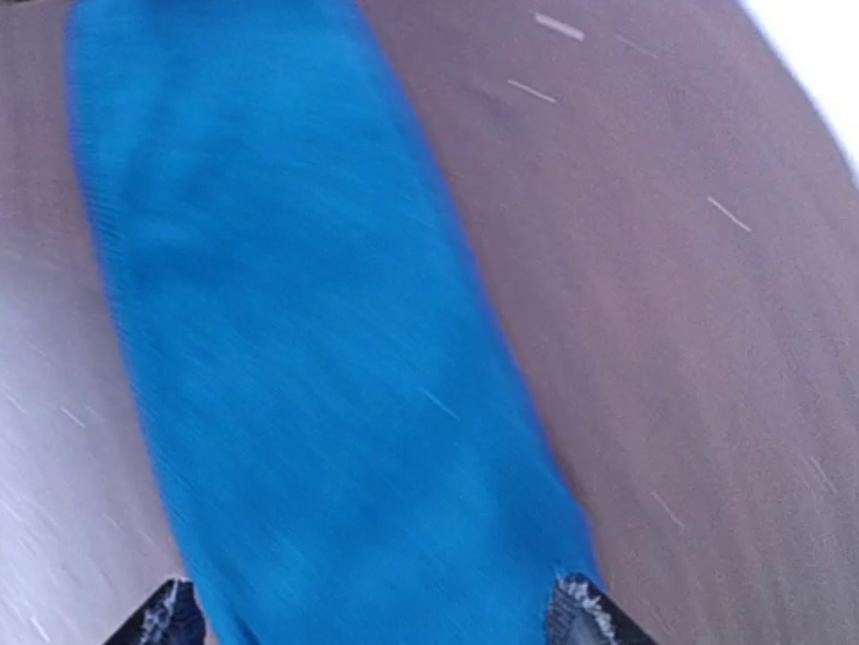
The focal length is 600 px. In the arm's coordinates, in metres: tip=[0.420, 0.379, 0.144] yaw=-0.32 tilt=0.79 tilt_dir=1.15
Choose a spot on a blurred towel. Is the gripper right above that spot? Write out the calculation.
Blurred towel: at (306, 400)
Going straight down, the gripper lands at: (342, 558)
Gap right in the image ≈ -0.014 m
Gap up in the image ≈ 0.062 m
Image right, in the arm's axes = (cos(yaw), sin(yaw)) = (cos(-0.32), sin(-0.32)) = (0.949, -0.315)
Image up, in the arm's axes = (-sin(yaw), cos(yaw)) = (0.315, 0.949)
Move = gap right * image right + gap up * image up = -0.014 * (0.949, -0.315) + 0.062 * (0.315, 0.949) = (0.006, 0.063) m
Goal = tip + move = (0.420, 0.379) + (0.006, 0.063) = (0.426, 0.442) m
Length of the move = sqrt(0.006^2 + 0.063^2) = 0.063 m
Lined up (within 0.02 m)? 0.063 >= 0.02, so no
